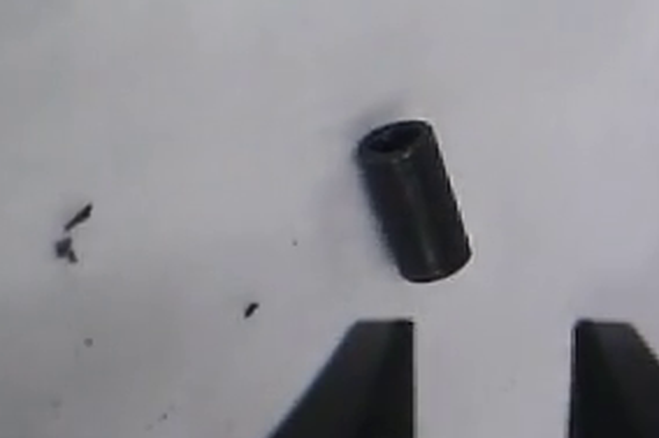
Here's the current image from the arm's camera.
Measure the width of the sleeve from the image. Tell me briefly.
Maybe 1.8 centimeters.
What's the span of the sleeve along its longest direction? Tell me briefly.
3.6 centimeters.
